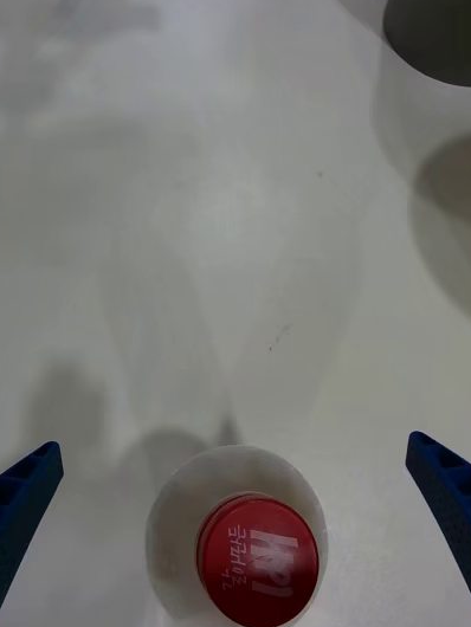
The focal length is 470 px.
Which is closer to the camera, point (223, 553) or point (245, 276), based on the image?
point (223, 553)

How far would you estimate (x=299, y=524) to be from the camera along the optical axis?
4.62 inches

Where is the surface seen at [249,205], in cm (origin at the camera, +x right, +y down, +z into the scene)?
(1.2, -9.2, 39.9)

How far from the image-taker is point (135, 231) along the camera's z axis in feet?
1.240

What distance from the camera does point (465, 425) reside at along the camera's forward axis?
1.133 feet

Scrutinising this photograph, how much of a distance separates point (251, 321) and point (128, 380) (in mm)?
102

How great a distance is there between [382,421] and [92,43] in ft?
1.428

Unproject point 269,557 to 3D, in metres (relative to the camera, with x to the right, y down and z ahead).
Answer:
(0.008, 0.060, 0.113)

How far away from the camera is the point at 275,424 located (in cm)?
33.3

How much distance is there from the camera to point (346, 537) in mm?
310

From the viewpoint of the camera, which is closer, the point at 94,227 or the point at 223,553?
the point at 223,553

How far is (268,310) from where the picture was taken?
365 mm

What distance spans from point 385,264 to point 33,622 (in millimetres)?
354

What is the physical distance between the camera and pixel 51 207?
1.233 feet

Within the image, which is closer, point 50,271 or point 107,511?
point 107,511

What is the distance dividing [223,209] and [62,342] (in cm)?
16.9

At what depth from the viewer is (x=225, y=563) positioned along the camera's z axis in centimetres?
11.2
